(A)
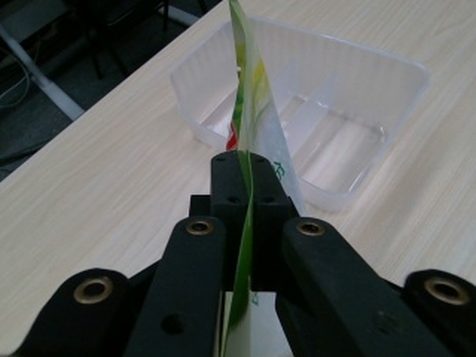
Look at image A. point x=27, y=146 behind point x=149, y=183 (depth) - 100 cm
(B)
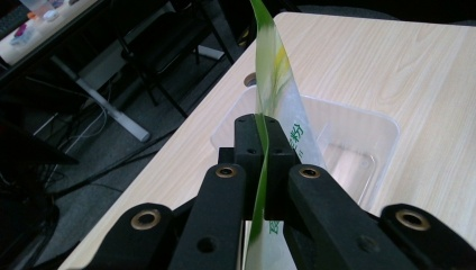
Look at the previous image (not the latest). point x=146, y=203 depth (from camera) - 38 cm
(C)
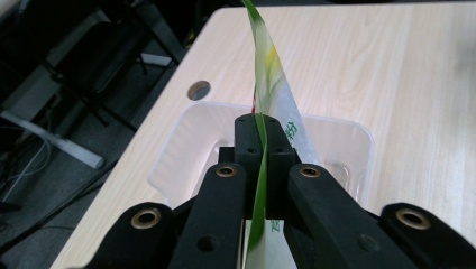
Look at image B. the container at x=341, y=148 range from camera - 40 cm
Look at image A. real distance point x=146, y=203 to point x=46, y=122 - 137 cm
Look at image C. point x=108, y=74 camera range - 104 cm
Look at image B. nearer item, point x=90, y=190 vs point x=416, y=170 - point x=416, y=170
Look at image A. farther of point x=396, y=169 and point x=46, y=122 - point x=46, y=122
